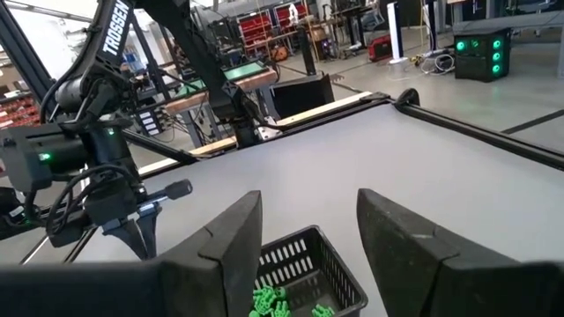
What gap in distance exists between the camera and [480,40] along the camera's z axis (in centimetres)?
275.7

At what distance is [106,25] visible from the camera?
1.268ft

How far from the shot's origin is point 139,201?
38.4 cm

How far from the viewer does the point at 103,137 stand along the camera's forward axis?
0.365m

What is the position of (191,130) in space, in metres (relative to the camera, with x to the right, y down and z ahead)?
(-0.622, -0.183, 1.998)

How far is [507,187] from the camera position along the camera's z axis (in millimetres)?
354

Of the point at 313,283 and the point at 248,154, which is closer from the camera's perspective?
the point at 313,283

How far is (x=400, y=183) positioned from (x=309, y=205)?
13.9cm

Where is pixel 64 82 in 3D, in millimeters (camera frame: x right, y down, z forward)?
(-285, -99, 374)

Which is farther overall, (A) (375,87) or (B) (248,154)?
(A) (375,87)

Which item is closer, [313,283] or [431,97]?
[313,283]

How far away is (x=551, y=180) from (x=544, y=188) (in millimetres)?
20

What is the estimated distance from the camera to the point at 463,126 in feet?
1.637

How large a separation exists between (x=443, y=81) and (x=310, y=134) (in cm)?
313.5

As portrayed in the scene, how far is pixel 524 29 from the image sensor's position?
2706mm

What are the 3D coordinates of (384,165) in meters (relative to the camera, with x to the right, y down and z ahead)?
(0.175, 0.014, 0.481)

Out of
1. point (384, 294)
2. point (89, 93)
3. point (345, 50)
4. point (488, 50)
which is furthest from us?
point (345, 50)

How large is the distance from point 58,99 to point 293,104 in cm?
223.3

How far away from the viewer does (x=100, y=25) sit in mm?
389

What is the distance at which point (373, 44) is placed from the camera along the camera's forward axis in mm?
4402

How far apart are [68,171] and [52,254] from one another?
30.4cm

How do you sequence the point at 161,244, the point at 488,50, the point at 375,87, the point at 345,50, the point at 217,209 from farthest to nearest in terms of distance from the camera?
the point at 345,50, the point at 375,87, the point at 488,50, the point at 217,209, the point at 161,244

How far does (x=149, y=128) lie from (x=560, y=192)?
2123mm
